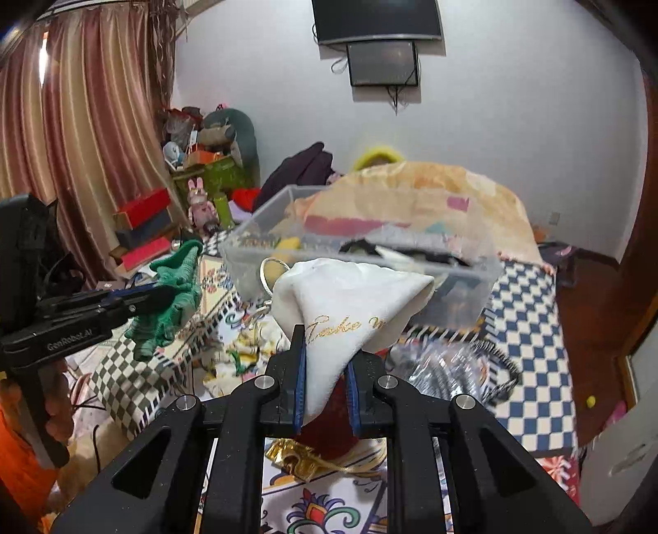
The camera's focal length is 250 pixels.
the point at 288,310 vs the point at 198,360 closest: The point at 288,310
the point at 258,418 distance to camera: 6.3 cm
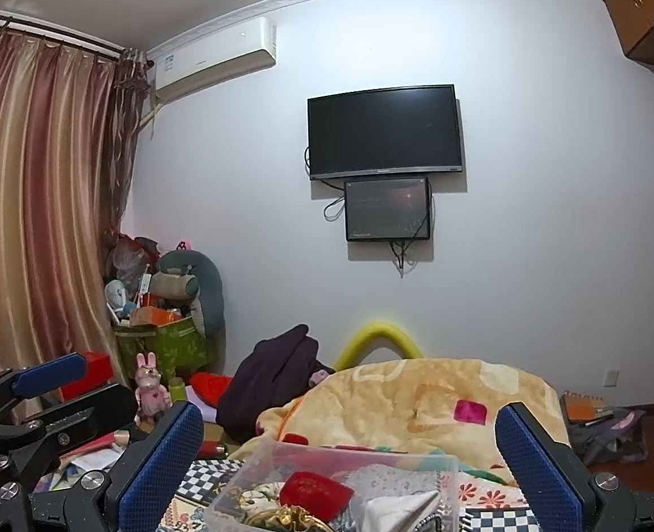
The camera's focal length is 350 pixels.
the point at 256,370 vs the point at 334,522 closest: The point at 334,522
the point at 583,156 distance to camera: 131.3 cm
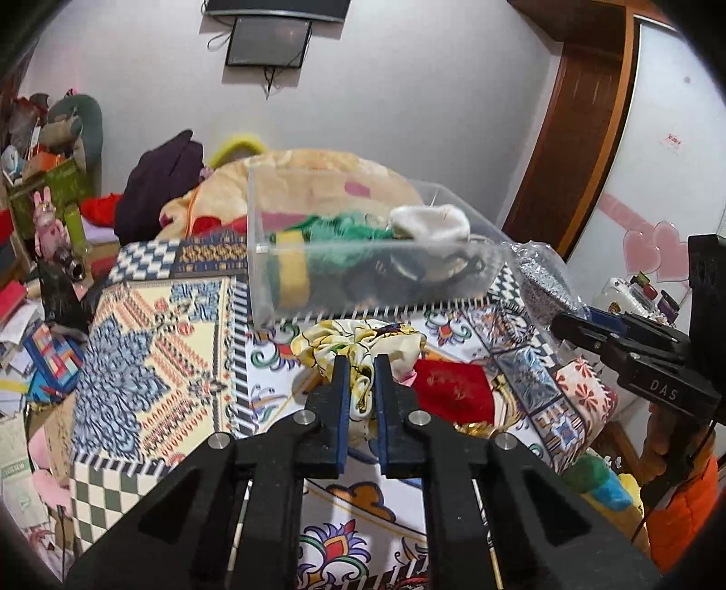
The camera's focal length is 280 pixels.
the point at 546,305 vs the point at 473,67 closest: The point at 546,305
the point at 545,305 distance to camera: 16.2 cm
